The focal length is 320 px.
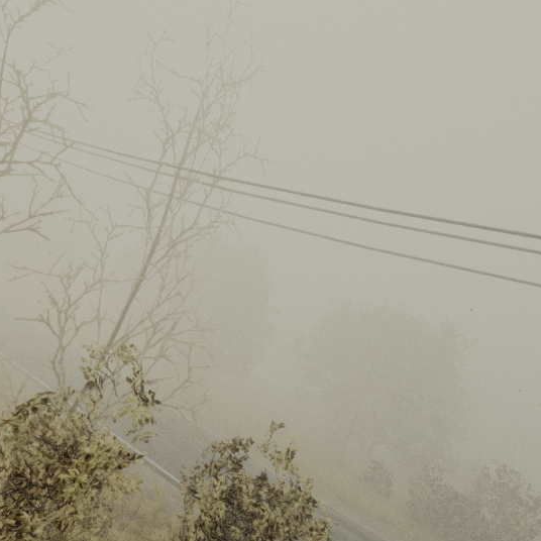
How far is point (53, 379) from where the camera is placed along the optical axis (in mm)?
17942

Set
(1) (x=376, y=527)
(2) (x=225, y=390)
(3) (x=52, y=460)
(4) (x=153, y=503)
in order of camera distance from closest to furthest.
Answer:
(3) (x=52, y=460) → (4) (x=153, y=503) → (1) (x=376, y=527) → (2) (x=225, y=390)

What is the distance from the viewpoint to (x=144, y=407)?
15.3 feet

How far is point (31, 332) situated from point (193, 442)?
17.1m

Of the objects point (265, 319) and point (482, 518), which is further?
point (265, 319)

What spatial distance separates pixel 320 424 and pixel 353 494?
17394 millimetres

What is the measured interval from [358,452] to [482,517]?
13.0m

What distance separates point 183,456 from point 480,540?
18.9 metres

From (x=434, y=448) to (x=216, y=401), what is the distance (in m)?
20.9

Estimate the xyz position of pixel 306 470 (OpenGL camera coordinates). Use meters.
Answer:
(2.29, -13.22, -21.21)

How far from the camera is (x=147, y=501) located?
11.0 m

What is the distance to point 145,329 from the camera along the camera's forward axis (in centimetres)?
909

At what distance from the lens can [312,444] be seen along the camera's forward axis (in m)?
28.5

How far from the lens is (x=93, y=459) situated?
405cm

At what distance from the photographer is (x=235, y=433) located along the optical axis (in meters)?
23.1

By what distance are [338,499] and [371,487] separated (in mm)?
5728

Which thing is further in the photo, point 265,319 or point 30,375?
point 265,319

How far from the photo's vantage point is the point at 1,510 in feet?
11.6

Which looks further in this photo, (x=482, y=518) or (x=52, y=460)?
(x=482, y=518)

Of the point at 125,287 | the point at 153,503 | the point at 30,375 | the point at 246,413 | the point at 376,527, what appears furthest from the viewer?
the point at 125,287
